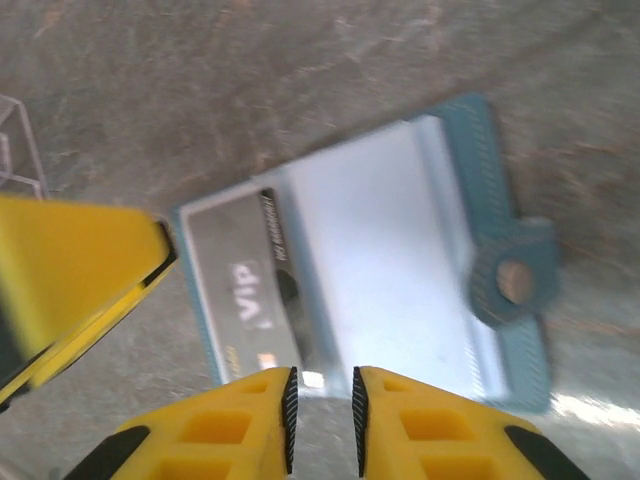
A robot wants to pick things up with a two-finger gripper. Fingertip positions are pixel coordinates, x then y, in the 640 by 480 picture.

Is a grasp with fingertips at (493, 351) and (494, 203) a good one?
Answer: Yes

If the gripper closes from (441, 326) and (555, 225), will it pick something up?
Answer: No

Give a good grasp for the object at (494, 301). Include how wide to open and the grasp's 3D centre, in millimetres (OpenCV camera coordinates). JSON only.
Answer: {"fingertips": [[493, 377], [503, 173]], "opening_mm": 66, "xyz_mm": [55, 14, 122]}

